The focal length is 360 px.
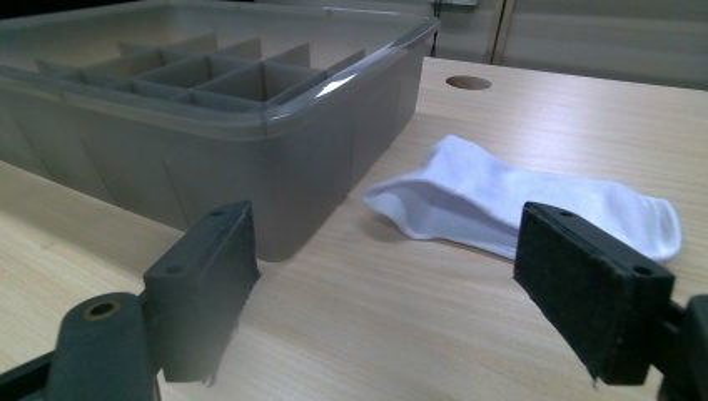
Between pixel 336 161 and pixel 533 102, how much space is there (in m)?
0.26

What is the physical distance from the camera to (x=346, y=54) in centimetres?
32.8

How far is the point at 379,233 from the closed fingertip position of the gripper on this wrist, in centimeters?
8.4

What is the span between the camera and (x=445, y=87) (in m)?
0.39

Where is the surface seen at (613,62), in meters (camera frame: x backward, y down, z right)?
(-0.908, -0.346, 0.657)

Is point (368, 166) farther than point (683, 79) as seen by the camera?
No

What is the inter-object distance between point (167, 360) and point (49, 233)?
18.6cm

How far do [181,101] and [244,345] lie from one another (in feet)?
0.55

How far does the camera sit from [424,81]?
40.6cm

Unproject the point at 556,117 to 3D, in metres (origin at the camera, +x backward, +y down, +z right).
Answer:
(-0.320, -0.073, 0.180)

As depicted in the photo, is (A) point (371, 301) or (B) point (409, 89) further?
(B) point (409, 89)

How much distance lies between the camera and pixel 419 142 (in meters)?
0.28

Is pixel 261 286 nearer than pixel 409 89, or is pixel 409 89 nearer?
pixel 261 286

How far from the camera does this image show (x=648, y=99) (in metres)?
0.35

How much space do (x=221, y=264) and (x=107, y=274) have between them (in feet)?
0.44

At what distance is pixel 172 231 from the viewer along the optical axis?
19.7cm

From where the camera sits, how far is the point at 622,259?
0.07 meters

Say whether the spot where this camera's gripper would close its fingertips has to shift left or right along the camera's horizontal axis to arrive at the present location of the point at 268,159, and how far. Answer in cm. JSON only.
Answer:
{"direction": "left", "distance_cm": 4.1}

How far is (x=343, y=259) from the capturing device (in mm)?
180

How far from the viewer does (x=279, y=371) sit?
0.13m

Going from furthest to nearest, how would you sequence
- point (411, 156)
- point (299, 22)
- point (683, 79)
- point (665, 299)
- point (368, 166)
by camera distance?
point (683, 79)
point (299, 22)
point (411, 156)
point (368, 166)
point (665, 299)

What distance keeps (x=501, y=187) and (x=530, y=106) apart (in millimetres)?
173

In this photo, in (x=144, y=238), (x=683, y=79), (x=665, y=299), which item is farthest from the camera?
(x=683, y=79)

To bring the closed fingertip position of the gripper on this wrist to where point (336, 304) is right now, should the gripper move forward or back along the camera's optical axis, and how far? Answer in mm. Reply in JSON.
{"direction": "forward", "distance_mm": 44}

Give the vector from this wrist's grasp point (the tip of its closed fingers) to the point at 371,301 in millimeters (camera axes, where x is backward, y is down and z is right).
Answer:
(-45, 38, -1)

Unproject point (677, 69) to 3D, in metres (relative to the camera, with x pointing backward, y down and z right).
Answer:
(-0.859, -0.311, 0.771)

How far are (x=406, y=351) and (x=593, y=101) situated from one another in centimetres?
34.1
